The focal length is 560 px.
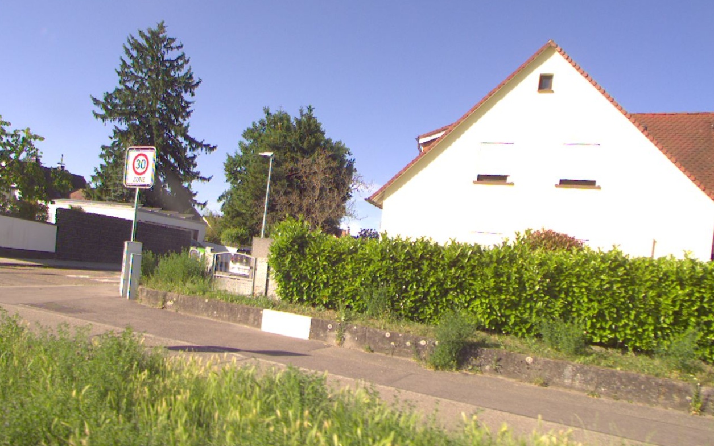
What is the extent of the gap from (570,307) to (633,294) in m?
0.84

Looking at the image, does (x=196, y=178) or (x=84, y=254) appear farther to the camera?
(x=196, y=178)

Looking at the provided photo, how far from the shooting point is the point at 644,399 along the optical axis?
7.24 metres

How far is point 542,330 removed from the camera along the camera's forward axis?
28.0 ft

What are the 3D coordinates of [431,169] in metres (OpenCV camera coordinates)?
(2.26, -1.57, 17.79)

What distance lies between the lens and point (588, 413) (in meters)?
6.37

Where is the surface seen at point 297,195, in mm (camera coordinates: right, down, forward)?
(-4923, -2154, 45954)

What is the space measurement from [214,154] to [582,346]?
52.9 m

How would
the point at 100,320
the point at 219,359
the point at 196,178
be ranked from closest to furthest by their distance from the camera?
the point at 219,359 → the point at 100,320 → the point at 196,178

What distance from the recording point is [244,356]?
23.8 ft

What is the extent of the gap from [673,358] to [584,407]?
1.53m

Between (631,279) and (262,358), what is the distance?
5419mm

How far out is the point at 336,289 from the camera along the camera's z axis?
10.0 m

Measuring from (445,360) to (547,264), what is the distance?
2146 millimetres

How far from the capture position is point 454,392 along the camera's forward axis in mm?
6513

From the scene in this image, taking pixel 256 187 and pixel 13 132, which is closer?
pixel 13 132

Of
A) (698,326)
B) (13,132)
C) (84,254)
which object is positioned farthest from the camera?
(84,254)

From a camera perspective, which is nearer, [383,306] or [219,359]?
[219,359]

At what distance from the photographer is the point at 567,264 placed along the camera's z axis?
875 centimetres

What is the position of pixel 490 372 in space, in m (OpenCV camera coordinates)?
(1.87, 2.03, 7.99)

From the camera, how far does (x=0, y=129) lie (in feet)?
61.1

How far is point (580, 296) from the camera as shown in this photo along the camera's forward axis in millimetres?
8581

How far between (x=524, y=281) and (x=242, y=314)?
4795mm
